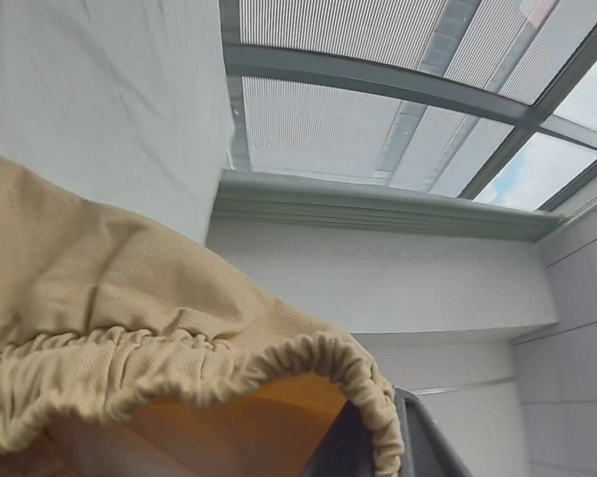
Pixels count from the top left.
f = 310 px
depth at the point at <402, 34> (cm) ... 111.5
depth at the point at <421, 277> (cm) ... 210.2
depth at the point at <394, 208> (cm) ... 197.1
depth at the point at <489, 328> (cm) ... 195.8
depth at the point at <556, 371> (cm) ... 186.5
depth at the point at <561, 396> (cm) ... 175.4
